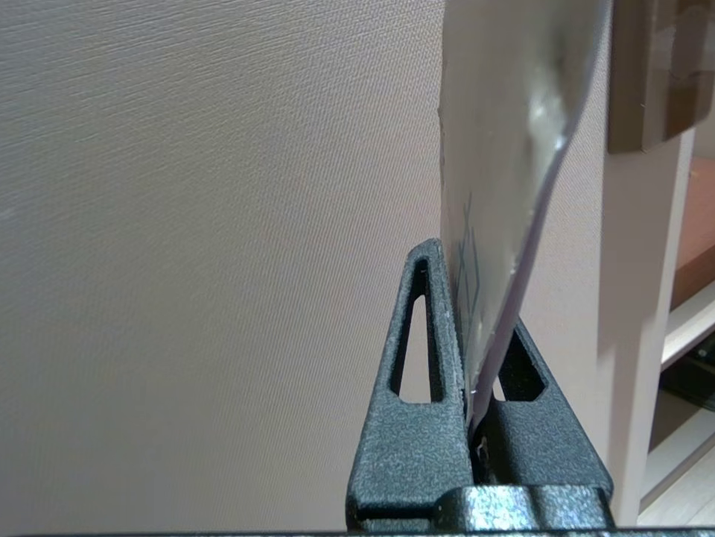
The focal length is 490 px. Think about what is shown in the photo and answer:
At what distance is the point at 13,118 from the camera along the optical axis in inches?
5.66

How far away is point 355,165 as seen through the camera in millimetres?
200

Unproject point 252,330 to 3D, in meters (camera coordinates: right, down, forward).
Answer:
(-0.043, 0.026, 0.206)

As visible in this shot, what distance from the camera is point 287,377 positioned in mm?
224

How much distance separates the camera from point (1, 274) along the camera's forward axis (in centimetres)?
15.7

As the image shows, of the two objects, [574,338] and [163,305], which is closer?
[163,305]

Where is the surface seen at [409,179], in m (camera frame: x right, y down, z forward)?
(0.023, -0.039, 0.215)

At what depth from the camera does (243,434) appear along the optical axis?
223 mm

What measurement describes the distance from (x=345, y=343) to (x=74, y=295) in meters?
0.112

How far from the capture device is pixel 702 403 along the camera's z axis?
0.941m

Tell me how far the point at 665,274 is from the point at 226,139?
0.350 meters

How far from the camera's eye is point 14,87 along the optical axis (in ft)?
0.465

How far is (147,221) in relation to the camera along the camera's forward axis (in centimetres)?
17.1

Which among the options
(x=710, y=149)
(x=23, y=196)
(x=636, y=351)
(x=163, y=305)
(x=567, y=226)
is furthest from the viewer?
(x=710, y=149)

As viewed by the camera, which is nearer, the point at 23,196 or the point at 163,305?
the point at 23,196

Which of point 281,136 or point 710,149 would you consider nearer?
point 281,136

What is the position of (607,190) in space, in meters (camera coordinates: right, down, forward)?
(0.153, -0.047, 0.284)

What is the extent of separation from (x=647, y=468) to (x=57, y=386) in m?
1.031

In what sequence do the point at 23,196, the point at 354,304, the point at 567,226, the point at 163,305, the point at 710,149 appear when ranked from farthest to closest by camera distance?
the point at 710,149
the point at 567,226
the point at 354,304
the point at 163,305
the point at 23,196

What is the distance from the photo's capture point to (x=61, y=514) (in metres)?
0.196

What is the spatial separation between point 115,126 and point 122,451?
0.125m

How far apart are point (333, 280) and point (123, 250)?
3.25 inches

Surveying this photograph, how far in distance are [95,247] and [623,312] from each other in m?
0.344
